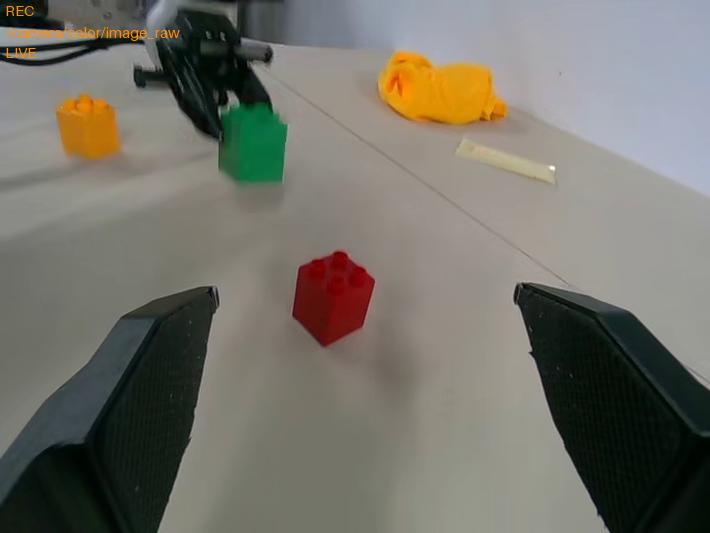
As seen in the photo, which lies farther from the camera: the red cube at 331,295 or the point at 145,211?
point at 145,211
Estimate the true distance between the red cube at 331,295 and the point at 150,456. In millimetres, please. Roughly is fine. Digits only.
165
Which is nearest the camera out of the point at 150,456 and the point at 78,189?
point at 150,456
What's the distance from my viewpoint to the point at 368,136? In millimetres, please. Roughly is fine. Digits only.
535
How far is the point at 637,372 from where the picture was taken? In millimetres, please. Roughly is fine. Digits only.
64
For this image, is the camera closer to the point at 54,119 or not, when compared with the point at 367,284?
no
